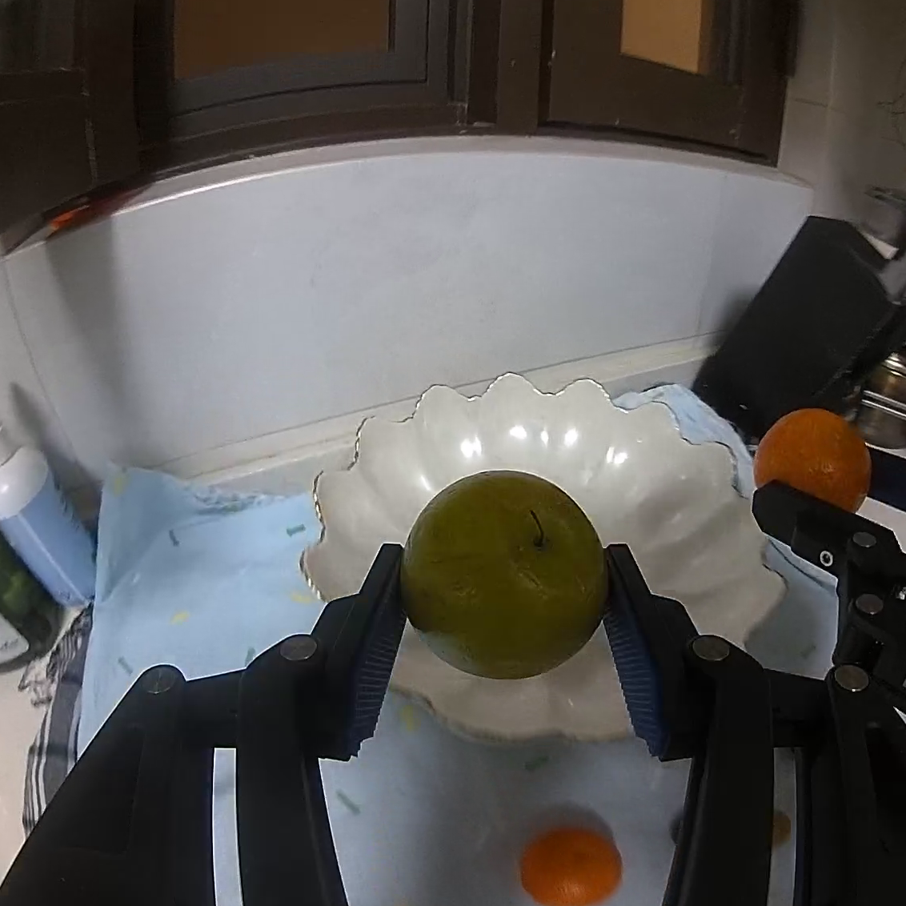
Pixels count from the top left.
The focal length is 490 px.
Prompt: Which horizontal direction in the camera image points from the green apple toward the orange at x=809, y=450: right or left?
[A] right
[B] left
Response: A

Prompt: If the rule is 'grab the green apple unless it is farther from the camera than the orange at x=809, y=450', should the green apple be grabbed?
[A] yes
[B] no
Response: A

Prompt: Would a rightward swipe starting at the green apple, as seen by the camera, head toward the orange at x=809, y=450?
[A] no
[B] yes
Response: B

